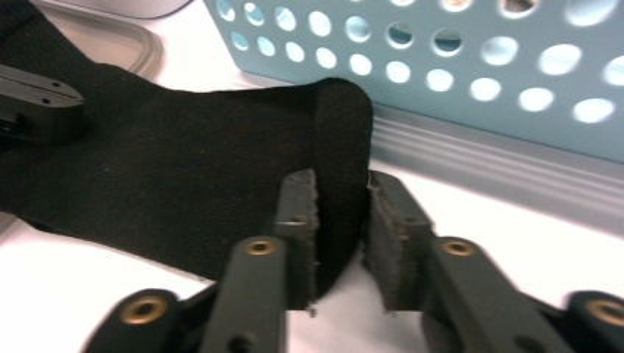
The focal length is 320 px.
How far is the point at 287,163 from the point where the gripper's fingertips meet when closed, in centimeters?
2.0

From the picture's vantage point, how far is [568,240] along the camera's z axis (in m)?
0.10

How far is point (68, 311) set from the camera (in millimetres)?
114

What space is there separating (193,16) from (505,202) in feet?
0.68

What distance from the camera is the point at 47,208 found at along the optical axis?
0.12 m

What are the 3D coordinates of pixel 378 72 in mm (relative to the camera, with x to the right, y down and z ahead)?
(26, -40, 122)

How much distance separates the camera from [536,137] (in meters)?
0.11

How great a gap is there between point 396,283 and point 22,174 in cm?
14.6

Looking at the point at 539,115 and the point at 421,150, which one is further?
the point at 421,150

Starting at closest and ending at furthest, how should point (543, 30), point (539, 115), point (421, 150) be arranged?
point (543, 30) → point (539, 115) → point (421, 150)

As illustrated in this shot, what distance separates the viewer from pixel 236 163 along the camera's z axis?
113 millimetres

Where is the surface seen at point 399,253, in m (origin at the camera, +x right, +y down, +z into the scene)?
(0.019, 0.017, 0.069)

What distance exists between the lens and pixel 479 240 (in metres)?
0.10

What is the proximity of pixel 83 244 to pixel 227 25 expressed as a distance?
0.349 feet

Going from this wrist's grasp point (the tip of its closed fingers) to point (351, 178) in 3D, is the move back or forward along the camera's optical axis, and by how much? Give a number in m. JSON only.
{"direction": "back", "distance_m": 0.022}

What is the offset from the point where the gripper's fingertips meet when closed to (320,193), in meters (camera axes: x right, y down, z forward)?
(-0.006, -0.002, -0.022)

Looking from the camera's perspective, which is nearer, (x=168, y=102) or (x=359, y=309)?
(x=359, y=309)

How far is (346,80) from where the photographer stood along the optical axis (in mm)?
128

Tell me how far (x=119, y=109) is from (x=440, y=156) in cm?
14.5

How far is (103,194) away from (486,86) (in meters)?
0.14

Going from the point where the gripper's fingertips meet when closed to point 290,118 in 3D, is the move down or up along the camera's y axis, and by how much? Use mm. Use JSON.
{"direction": "up", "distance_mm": 29}

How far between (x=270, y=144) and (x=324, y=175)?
3.2cm

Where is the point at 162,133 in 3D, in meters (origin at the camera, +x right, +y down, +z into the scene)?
(-0.062, -0.018, 0.134)

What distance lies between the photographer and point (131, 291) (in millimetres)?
111

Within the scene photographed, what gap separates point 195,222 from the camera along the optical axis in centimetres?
10.0

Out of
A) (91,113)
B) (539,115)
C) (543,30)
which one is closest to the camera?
(543,30)

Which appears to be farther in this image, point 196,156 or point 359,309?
point 196,156
